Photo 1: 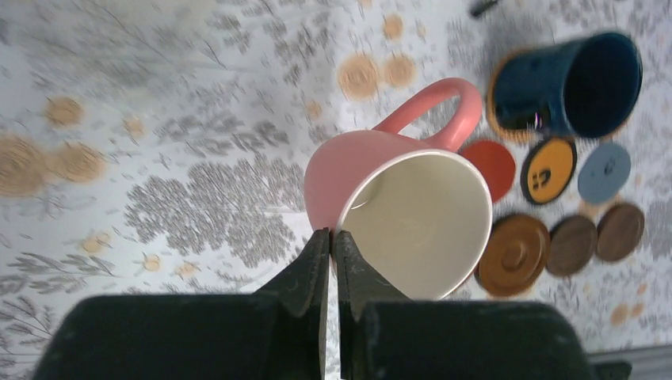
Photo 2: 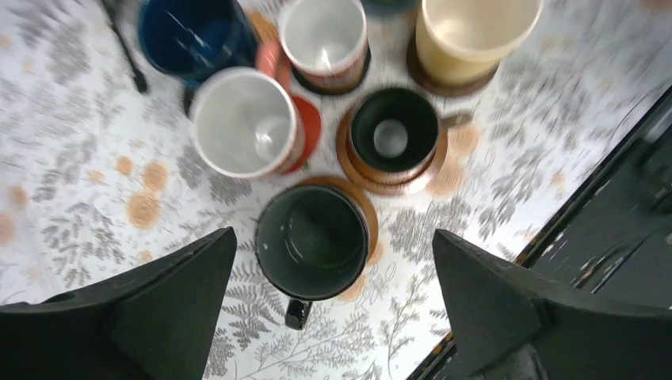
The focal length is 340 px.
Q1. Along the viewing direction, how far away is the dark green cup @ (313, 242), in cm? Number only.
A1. 33.9

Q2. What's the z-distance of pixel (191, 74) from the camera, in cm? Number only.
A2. 27.2

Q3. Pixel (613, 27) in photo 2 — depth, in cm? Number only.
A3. 32.1

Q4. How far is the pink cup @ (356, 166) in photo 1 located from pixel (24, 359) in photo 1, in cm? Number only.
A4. 33.4

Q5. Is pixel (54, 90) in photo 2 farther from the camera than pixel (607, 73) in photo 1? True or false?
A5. True

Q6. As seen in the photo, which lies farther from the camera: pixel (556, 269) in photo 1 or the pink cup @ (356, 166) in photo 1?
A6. pixel (556, 269) in photo 1

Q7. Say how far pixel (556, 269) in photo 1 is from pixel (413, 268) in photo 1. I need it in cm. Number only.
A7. 36.9

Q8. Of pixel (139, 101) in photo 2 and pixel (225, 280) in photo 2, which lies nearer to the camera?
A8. pixel (225, 280) in photo 2

